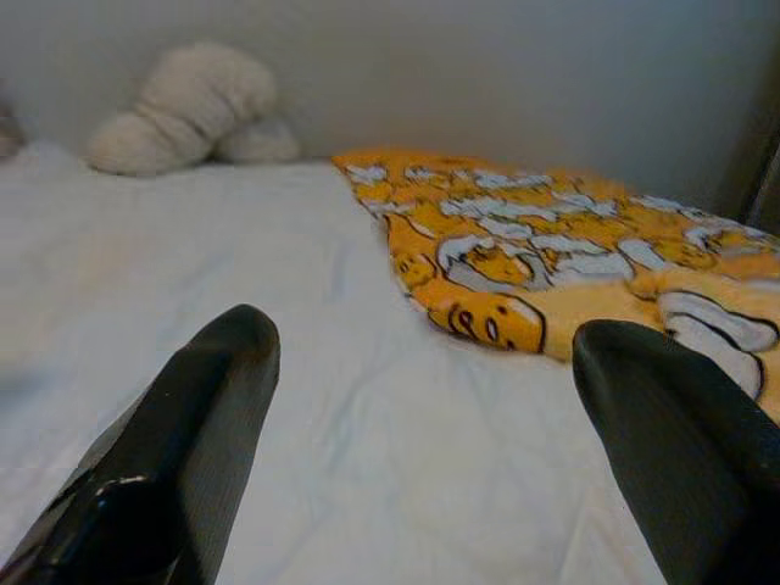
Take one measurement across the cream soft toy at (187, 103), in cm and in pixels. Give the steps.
Actual size ≈ 24.0 cm
Opposite edges: (182, 49), (194, 164)
Apparent size = √((194 − 182)² + (164 − 49)²) = 116 px
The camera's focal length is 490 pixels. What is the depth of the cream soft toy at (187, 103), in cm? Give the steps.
Distance from the camera = focal length × actual size ÷ apparent size = 490 × 24.0 ÷ 116 = 101.4 cm
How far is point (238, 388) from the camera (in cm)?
7.5
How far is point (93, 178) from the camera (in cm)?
94.6
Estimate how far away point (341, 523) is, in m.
0.31
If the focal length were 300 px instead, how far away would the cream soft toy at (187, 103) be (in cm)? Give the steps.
Distance from the camera = focal length × actual size ÷ apparent size = 300 × 24.0 ÷ 116 = 62.1 cm
